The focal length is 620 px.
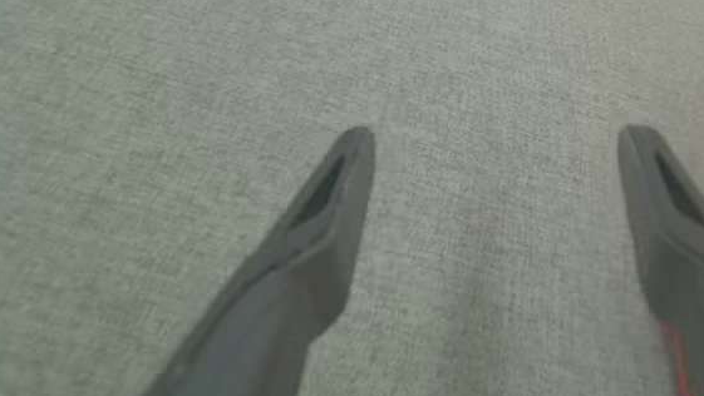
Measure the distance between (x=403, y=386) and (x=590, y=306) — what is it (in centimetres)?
5.3

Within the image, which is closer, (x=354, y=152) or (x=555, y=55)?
(x=354, y=152)

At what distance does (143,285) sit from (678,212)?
10.7cm

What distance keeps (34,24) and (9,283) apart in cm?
7.4

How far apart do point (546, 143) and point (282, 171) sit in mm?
79

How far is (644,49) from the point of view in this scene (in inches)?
8.66

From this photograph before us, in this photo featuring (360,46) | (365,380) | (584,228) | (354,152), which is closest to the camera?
(354,152)

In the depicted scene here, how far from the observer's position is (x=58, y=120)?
158 mm

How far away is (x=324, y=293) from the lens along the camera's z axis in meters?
0.086

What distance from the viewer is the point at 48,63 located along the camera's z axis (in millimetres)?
167

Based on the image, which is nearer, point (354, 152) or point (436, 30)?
point (354, 152)

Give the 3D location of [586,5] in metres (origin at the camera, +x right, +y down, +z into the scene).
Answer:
(0.097, -0.080, 0.232)

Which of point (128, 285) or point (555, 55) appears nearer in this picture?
point (128, 285)

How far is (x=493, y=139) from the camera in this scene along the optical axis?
17.6 cm

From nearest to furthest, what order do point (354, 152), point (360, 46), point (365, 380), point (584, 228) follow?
point (354, 152) < point (365, 380) < point (584, 228) < point (360, 46)

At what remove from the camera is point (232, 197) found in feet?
0.502

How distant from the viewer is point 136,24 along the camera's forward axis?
0.588 ft

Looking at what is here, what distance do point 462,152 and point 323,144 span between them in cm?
3.9

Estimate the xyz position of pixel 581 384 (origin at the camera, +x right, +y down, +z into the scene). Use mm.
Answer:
(54, 44, 140)

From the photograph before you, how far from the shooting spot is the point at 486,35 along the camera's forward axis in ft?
0.671

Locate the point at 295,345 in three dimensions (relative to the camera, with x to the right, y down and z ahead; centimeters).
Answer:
(-0.6, 1.8, 8.0)

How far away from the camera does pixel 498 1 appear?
220mm

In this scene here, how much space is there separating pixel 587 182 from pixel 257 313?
0.416 feet
